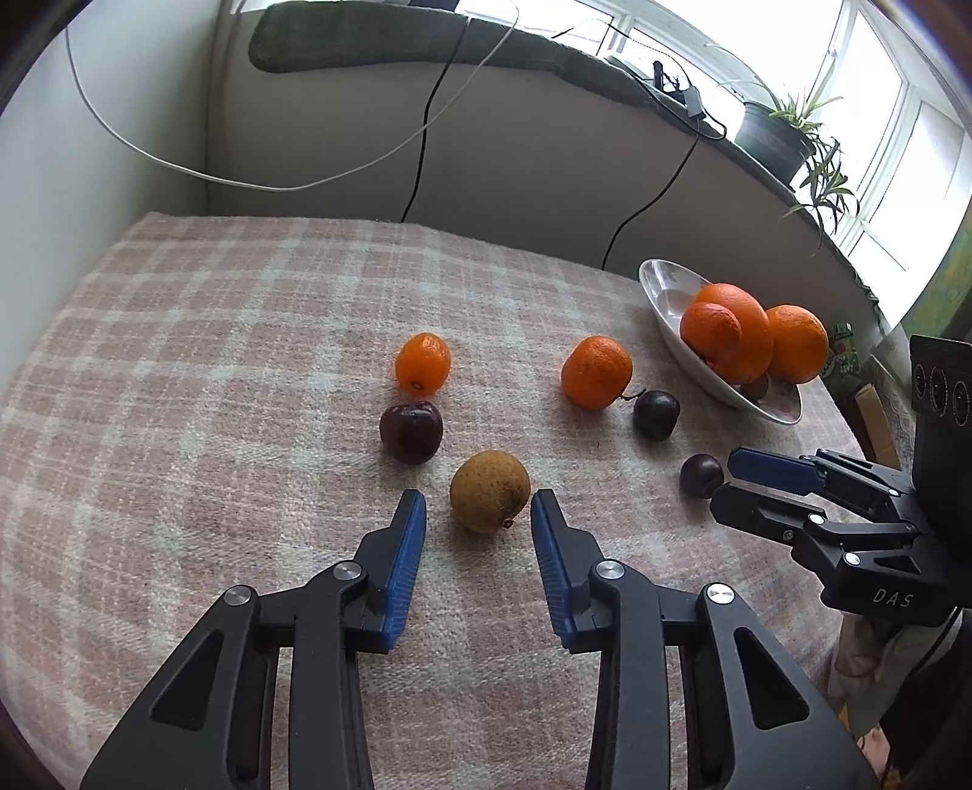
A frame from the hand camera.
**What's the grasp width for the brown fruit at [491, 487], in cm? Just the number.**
2.5

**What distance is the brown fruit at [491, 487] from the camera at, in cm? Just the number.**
11.9

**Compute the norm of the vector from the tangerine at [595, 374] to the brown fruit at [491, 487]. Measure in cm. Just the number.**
8.0

